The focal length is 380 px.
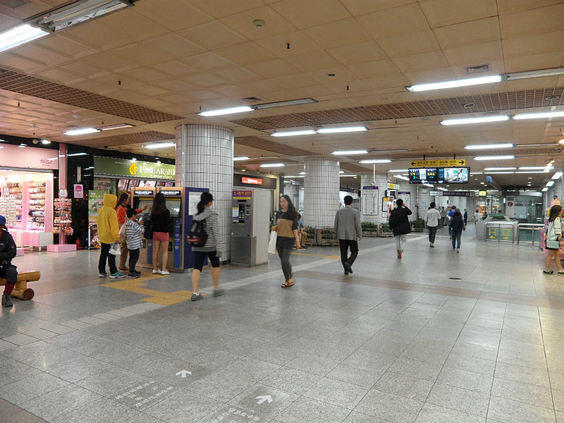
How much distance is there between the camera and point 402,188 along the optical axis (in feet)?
91.4

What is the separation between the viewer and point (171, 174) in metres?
16.3

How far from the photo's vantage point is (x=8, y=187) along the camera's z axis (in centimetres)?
1297

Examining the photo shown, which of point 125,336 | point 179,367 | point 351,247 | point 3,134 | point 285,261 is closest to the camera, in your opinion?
point 179,367

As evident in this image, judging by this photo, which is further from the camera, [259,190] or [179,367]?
[259,190]

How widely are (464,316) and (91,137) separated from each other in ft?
35.8

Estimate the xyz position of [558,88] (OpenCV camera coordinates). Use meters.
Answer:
(4.36, -1.94, 5.99)

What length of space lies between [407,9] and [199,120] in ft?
19.0

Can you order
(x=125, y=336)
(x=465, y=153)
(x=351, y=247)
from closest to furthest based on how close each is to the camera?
(x=125, y=336) → (x=351, y=247) → (x=465, y=153)

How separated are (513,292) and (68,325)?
22.1ft

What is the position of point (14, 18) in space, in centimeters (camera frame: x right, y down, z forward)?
(-285, -205, 405)

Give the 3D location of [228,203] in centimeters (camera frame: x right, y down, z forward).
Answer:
(-131, -20, 938)

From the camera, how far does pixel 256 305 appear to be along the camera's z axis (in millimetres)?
5414

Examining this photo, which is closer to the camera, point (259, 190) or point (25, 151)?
point (259, 190)

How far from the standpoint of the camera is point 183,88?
21.2 feet

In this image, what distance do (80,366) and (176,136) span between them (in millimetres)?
6829

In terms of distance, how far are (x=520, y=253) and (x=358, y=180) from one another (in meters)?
13.9

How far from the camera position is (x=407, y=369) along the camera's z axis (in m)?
3.34

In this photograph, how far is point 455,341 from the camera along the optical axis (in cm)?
405

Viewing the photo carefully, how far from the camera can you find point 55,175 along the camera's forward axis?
12.4 m

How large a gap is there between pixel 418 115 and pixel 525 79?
250cm

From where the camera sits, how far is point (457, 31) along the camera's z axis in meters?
4.19
